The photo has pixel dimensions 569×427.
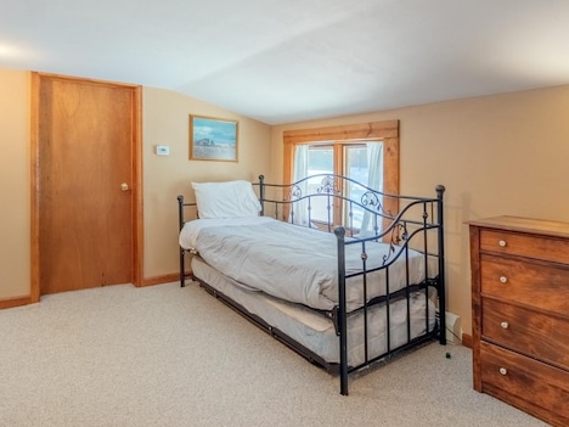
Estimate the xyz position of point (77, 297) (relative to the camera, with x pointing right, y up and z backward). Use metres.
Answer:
(-1.92, -0.77, -3.26)

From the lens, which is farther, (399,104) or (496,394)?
(399,104)

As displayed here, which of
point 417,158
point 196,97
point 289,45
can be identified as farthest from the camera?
point 196,97

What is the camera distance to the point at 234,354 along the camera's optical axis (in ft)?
7.76

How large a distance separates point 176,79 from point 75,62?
2.76ft

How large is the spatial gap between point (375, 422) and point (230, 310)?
1579 mm

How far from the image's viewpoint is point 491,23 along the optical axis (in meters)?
1.70

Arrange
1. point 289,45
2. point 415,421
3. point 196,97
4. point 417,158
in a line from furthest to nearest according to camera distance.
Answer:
point 196,97, point 417,158, point 289,45, point 415,421

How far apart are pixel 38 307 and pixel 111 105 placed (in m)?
1.97

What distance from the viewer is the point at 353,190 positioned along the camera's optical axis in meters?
3.47

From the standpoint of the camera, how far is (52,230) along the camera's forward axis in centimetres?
325

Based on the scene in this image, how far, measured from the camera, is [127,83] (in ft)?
11.1

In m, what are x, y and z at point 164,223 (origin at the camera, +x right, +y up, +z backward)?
(-1.26, -0.10, -3.73)

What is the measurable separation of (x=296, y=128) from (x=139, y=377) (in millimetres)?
2867

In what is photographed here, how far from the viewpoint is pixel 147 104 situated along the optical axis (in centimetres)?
350

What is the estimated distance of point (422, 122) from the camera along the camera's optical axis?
279 cm

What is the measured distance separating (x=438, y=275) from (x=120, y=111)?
318 centimetres

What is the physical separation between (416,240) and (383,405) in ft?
4.43

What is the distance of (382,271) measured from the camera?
2.25 meters

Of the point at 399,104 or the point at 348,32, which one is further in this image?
the point at 399,104

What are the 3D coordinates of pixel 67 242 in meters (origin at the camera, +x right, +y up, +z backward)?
(-2.08, -0.28, -3.34)

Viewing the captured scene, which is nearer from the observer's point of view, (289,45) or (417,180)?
(289,45)

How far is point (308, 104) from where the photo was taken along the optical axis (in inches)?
129
